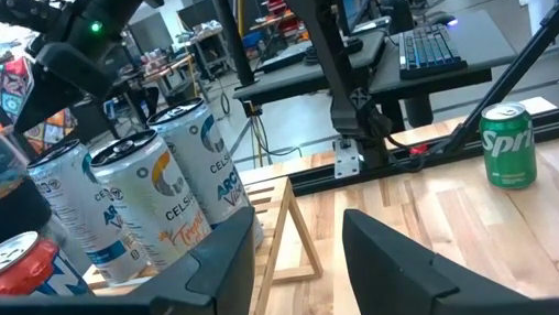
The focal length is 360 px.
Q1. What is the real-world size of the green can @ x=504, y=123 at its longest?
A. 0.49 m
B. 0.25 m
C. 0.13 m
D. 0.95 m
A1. C

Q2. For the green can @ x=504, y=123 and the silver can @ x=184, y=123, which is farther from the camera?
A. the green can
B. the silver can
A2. A

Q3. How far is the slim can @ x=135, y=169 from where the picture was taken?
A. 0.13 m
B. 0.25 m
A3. B

